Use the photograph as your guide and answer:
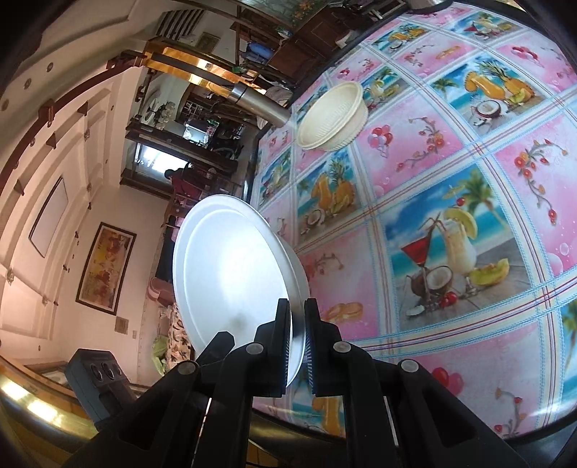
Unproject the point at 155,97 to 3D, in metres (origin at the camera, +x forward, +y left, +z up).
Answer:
(3.802, 3.475, 3.800)

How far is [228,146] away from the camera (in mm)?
4462

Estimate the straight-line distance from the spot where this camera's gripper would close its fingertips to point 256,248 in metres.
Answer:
0.068

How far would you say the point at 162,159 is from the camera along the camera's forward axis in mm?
3991

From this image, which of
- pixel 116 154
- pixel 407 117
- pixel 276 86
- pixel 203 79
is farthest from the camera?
pixel 116 154

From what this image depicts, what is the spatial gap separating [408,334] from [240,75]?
3407 millimetres

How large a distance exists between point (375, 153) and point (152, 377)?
496.5 centimetres

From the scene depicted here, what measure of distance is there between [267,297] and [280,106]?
1.736 ft

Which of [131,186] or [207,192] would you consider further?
[131,186]

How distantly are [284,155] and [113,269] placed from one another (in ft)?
15.799

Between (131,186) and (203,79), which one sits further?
(131,186)

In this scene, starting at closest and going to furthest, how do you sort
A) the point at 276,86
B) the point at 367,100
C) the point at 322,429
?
the point at 322,429 → the point at 367,100 → the point at 276,86

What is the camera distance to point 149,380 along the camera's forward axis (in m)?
3.144

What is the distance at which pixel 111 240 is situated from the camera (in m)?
3.585

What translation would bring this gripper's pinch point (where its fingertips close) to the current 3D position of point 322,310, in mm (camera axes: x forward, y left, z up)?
(111, -31, -33)

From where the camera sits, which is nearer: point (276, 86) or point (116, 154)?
point (276, 86)

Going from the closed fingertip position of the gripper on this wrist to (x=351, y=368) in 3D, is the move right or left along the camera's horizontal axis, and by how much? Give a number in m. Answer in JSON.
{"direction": "right", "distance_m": 0.017}

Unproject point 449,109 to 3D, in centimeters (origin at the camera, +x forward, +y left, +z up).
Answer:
(16.1, -16.9, 15.0)

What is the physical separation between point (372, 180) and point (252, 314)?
0.631ft

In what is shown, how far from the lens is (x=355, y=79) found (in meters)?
0.329

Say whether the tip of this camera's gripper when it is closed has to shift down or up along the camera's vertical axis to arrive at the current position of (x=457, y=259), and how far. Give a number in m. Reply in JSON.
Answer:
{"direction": "up", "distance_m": 0.028}

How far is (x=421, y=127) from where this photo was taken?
191 millimetres

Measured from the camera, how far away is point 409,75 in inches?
8.57

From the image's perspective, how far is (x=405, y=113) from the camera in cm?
21.2

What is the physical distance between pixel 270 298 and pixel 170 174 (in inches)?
136.54

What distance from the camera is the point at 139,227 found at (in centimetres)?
406.2

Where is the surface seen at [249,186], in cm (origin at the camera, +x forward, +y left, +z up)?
(58.8, 12.3, 17.0)
